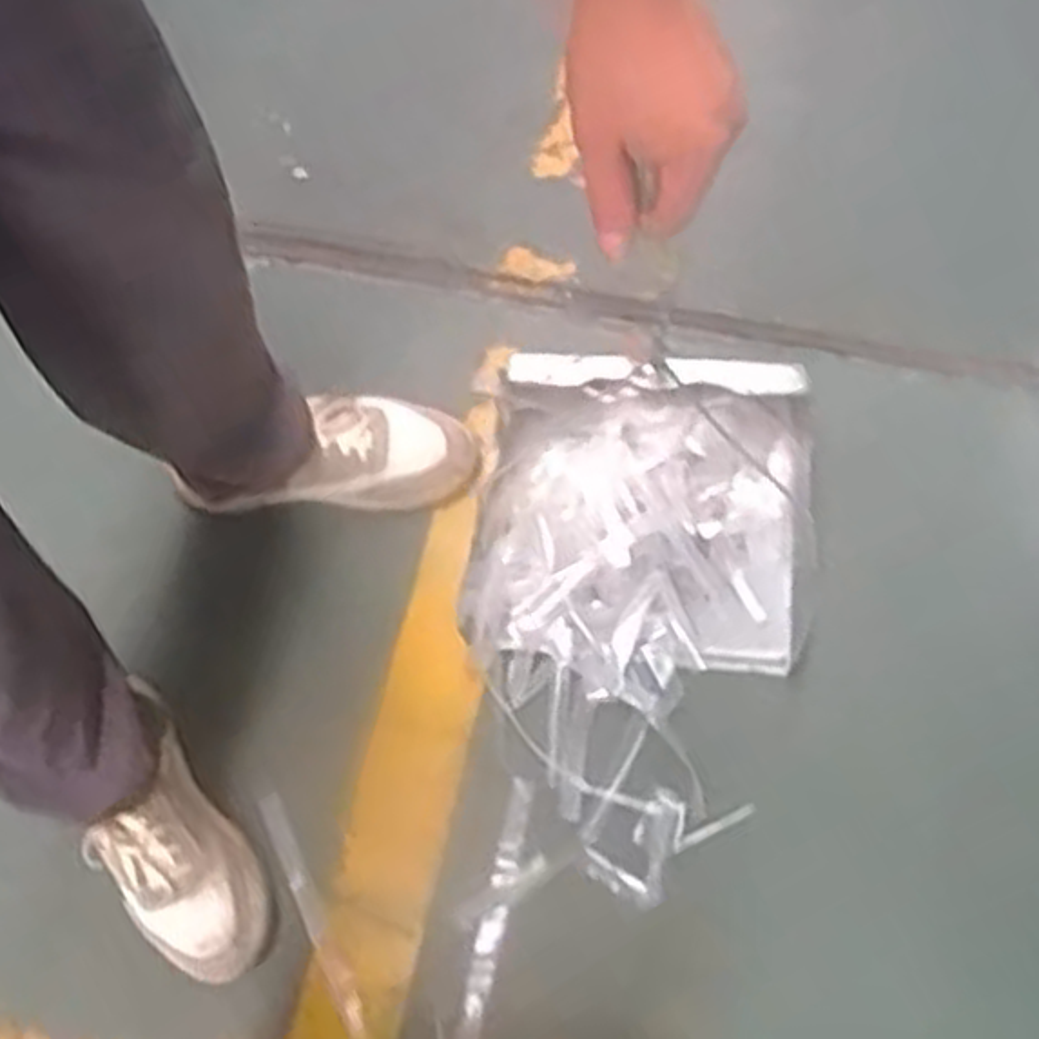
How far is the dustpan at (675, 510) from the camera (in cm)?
102.2
